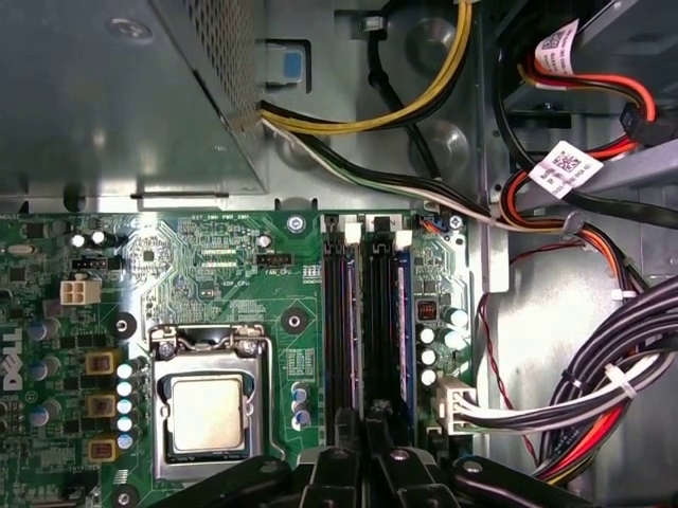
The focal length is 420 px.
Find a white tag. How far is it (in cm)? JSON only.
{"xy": [566, 168], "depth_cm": 12.2}
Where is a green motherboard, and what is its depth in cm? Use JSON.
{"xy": [152, 327], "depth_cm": 18.2}
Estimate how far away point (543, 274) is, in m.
0.212
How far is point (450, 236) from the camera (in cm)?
19.3
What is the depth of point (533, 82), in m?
0.152
